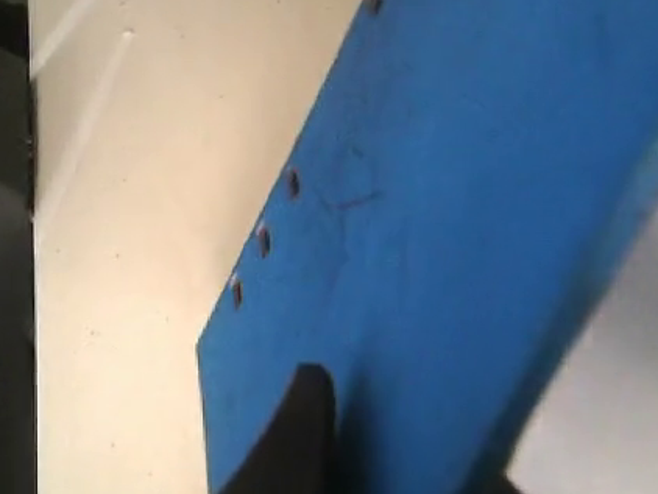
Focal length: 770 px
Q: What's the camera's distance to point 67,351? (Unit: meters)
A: 0.314 meters.
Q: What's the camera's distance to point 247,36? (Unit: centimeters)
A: 29.5 centimeters.
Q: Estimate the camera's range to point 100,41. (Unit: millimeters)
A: 384 millimeters.
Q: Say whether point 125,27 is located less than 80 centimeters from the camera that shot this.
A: Yes.
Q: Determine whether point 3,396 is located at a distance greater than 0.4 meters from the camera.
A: No.
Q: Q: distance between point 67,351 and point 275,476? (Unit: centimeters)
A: 24.9 centimeters.
